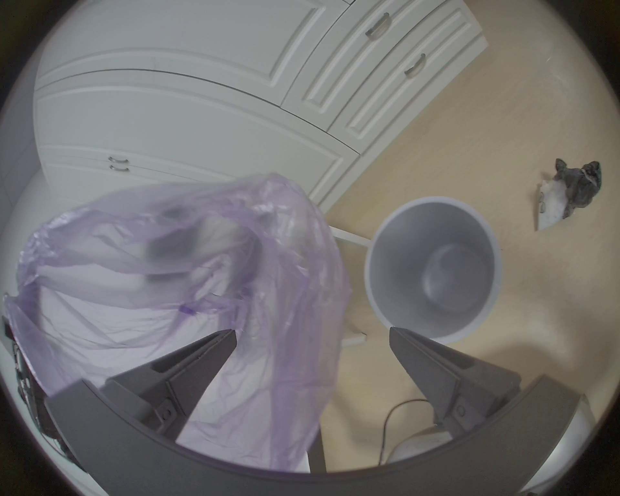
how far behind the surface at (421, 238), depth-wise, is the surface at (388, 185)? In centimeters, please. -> 24.9 centimetres
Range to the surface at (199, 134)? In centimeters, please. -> 45.1 centimetres
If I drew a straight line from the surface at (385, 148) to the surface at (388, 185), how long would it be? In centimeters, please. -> 18.9 centimetres
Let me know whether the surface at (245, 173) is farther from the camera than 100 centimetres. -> Nope
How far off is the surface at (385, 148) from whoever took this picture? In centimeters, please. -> 60.9 centimetres
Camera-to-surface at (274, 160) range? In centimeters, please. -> 60.3 centimetres
